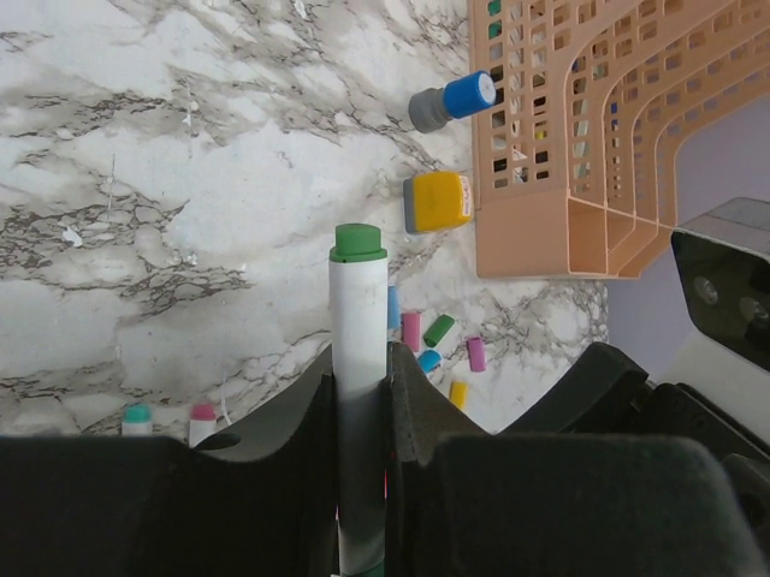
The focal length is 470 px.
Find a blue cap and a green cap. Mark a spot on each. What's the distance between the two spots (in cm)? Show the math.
Blue cap: at (469, 95), depth ~ 34.1 cm
Green cap: at (359, 241), depth ~ 10.0 cm
Offset in the image plane ~ 14.8 cm
Depth offset = 34.1 - 10.0 = 24.1 cm
Distance = sqrt(offset in the image plane**2 + depth offset**2) = sqrt(14.8**2 + 24.1**2) = 28.3 cm
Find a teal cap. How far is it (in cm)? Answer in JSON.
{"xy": [137, 414], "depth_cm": 22.4}
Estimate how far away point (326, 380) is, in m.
0.108
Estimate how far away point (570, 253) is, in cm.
44.3
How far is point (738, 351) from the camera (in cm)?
15.1
